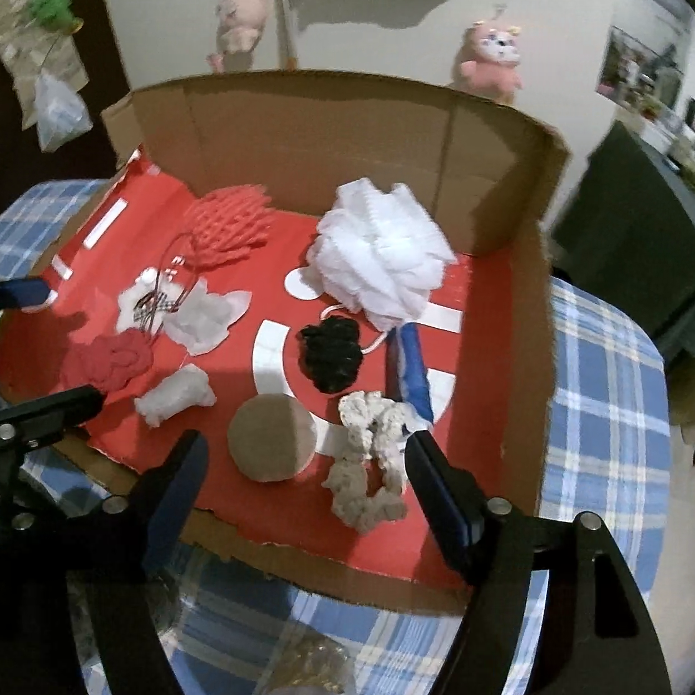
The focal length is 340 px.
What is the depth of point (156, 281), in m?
0.24
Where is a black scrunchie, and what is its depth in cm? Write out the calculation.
Location: (330, 354)
Opposite edges: (326, 318), (337, 393)
Apparent span = √((337 − 326)² + (393 − 318)²) = 76 px
Real span ≈ 4.7 cm
Distance from the camera = focal length × real span / apparent span = 340 × 4.7 / 76 = 21.0 cm
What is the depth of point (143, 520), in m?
0.07
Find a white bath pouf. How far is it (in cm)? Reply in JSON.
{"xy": [380, 254], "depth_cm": 20.2}
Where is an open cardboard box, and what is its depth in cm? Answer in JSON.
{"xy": [544, 304], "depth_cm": 15.4}
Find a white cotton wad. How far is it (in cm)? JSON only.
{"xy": [177, 401], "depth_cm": 19.4}
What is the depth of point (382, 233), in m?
0.20
